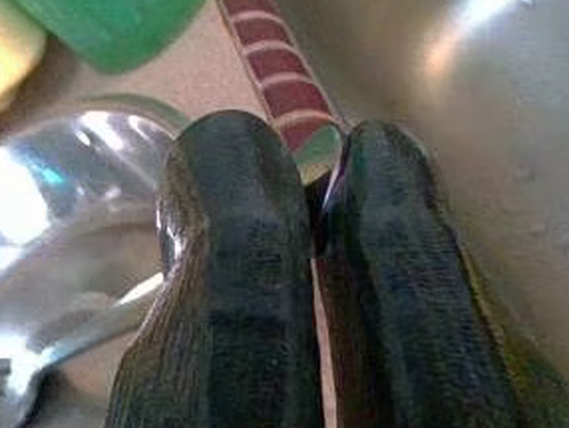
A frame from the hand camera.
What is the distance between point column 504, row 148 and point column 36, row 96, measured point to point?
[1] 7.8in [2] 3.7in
[1] 7.8in
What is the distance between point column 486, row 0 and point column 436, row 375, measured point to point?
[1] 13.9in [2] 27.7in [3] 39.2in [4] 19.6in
[1] 13.9in
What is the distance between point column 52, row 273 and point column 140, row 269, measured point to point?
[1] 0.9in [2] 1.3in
[2] 1.3in
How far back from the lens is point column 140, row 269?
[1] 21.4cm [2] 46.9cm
[1] 21.4cm
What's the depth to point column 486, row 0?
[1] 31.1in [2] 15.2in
[2] 15.2in
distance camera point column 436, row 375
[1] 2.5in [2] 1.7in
[1] 2.5in
